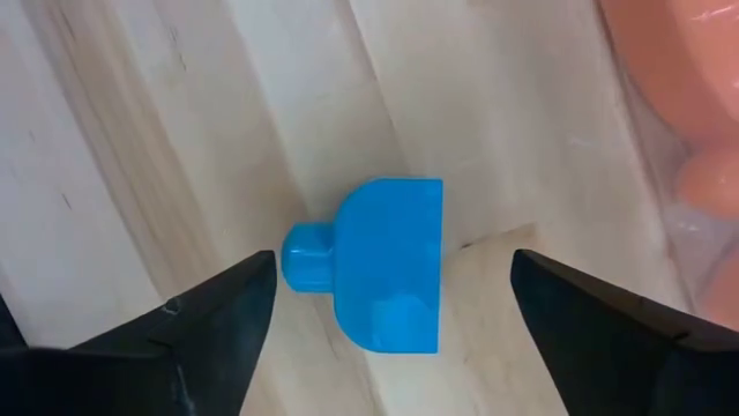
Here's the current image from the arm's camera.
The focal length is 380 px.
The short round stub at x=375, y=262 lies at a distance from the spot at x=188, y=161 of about 9.0 centimetres.
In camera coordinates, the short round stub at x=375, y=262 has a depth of 12.9 centimetres.
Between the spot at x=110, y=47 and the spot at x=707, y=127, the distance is 22.9 centimetres.
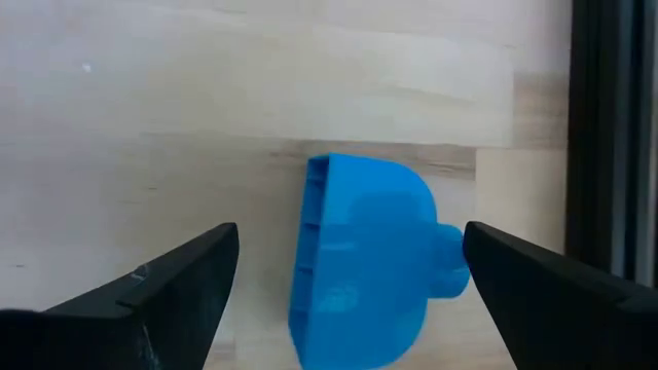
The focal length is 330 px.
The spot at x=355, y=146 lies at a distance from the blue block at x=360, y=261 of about 4.9 centimetres.
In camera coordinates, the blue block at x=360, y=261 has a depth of 9.9 centimetres.
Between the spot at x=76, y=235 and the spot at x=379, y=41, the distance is 13.0 centimetres.
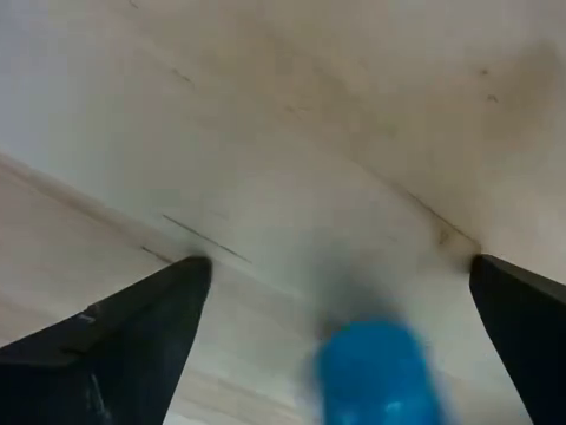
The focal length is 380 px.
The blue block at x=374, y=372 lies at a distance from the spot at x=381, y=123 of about 6.9 centimetres.
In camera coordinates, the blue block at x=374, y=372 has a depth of 10.8 centimetres.
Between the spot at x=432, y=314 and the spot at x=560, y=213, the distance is 4.8 centimetres.
